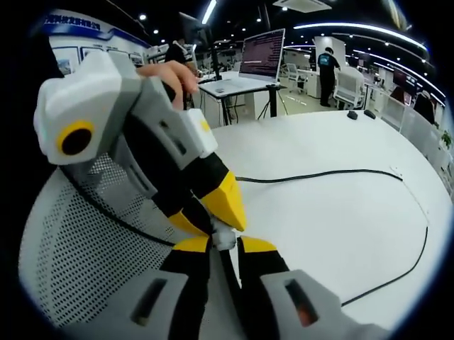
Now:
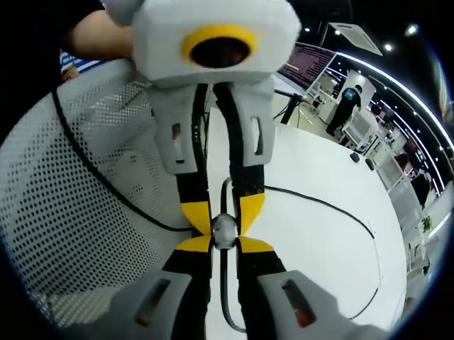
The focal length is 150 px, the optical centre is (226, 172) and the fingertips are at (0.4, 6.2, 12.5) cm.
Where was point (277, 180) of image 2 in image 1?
[281, 172]
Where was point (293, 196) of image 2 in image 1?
[302, 180]
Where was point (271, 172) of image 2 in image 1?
[271, 167]
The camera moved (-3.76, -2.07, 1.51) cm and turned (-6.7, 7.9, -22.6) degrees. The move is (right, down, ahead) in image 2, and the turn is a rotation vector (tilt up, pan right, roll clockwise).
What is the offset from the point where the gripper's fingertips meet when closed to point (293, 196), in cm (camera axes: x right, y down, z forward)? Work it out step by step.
In image 1: (302, 180)
Lens distortion: small
With the camera's turn undone = (302, 180) rotated by (6.7, -7.9, 22.6) degrees = (273, 186)
Shift in x = 273 − 293 = -20 px
Pixels from centre = 273 − 226 = 47 px
Depth = (focal length × move right − pixels from centre × move ahead) / shift = (150 × (-3.76) − 47 × 1.51) / (-20) = (-564 − 70.97) / (-20) = -634.97 / (-20) = 31.7 cm
Right of the camera ≈ 15.3 cm
Down from the camera ≈ 5.6 cm
Offset = (right, down, depth) − fingertips = (15.3, 5.6, 31.7) − (0.4, 6.2, 12.5) = (14.9, -0.6, 19.2) cm
Would the fingertips close on that exact spot? no
